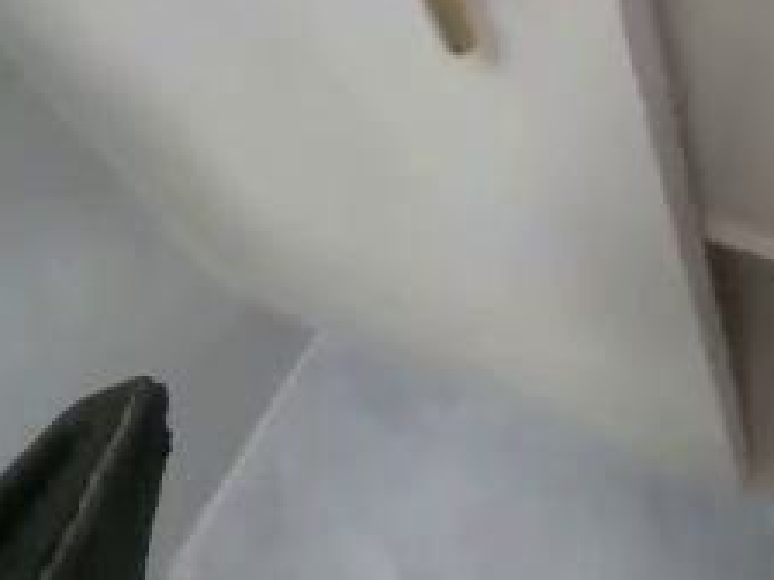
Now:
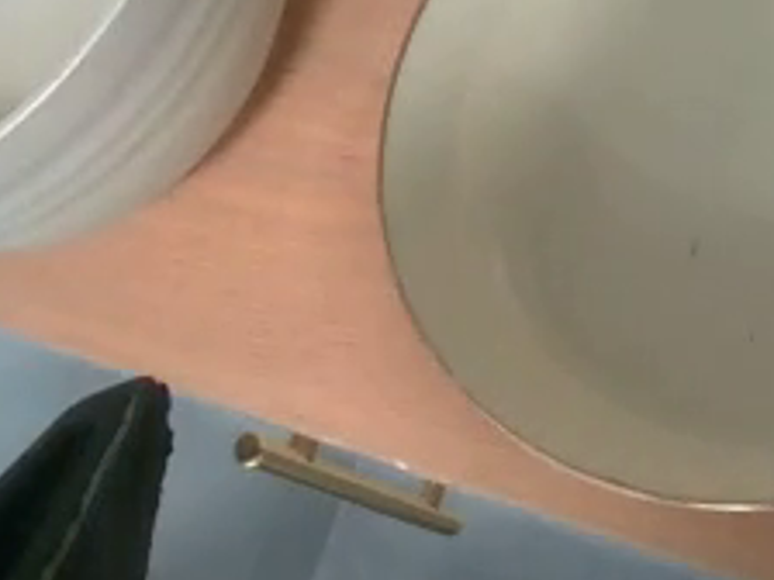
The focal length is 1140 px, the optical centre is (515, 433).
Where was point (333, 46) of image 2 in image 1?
out of view
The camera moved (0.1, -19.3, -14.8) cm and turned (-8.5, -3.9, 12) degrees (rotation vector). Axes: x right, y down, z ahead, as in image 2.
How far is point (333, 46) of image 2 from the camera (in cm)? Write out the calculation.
Match in image 1: out of view, so can't triangulate
Depth ≈ 30.0 cm
